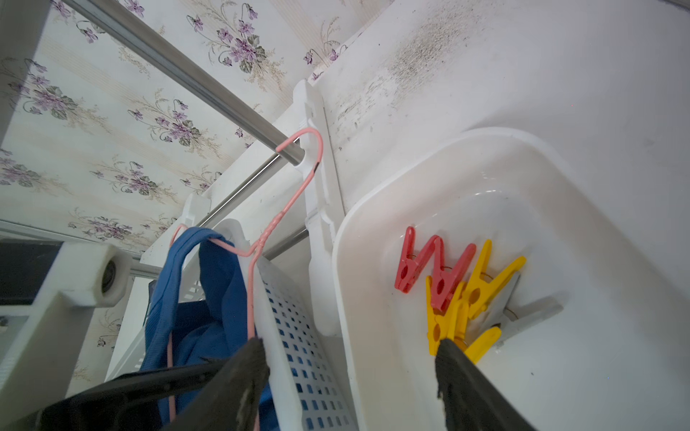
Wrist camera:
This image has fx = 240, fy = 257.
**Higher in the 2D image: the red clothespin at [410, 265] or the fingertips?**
The red clothespin at [410, 265].

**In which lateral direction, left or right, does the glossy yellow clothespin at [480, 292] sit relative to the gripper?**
Right.

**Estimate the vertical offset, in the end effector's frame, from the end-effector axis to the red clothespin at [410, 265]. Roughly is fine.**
Down: 5cm.

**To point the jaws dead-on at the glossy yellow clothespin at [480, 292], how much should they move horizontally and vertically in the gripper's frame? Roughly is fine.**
Right: 10cm, down: 4cm.

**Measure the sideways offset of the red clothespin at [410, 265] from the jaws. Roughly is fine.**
Right: 6cm.

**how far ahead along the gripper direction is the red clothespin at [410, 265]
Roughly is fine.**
Approximately 11cm.

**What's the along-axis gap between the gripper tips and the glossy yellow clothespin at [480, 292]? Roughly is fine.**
Approximately 8cm.

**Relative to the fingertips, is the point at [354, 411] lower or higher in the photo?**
Lower.

